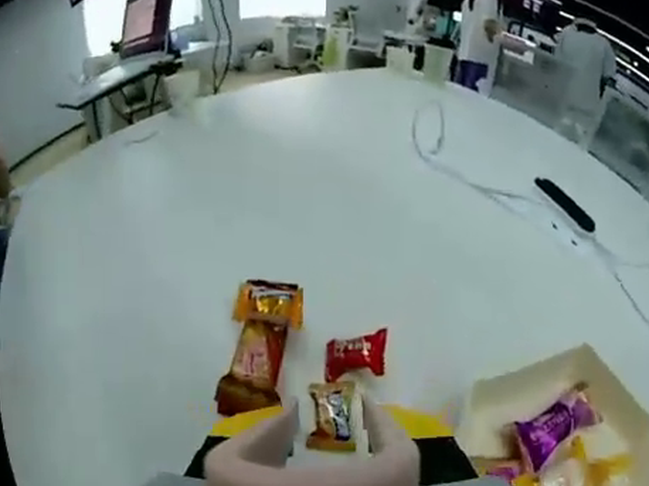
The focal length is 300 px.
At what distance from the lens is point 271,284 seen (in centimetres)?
18.3

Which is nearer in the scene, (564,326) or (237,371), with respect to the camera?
(237,371)

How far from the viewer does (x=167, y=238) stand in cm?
25.6

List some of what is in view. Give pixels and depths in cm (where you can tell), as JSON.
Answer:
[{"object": "red wrapped candy", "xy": [356, 352], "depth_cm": 16.3}, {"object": "cream hexagonal container", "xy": [563, 444]}, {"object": "orange snack packet", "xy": [255, 345], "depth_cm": 15.6}, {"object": "small brown wrapped candy", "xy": [330, 414], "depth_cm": 14.9}, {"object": "white table", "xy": [155, 245], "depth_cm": 24.9}]

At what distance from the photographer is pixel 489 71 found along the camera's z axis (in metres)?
1.218

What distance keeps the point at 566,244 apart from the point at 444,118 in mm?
356

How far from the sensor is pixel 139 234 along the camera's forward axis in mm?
260

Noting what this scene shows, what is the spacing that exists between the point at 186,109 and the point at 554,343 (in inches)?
26.15

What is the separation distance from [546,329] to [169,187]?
0.414 meters

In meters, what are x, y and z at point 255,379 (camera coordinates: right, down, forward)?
(-0.037, 0.071, 0.143)

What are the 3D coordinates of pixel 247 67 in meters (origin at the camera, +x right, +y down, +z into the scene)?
(-1.141, -2.626, 3.795)

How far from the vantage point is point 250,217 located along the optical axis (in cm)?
27.8

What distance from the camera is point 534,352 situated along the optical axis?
0.178 meters

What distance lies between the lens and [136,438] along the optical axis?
129 mm

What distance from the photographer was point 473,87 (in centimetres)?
162.4

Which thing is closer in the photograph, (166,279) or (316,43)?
(166,279)

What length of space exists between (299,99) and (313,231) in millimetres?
400

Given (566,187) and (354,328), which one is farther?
(566,187)
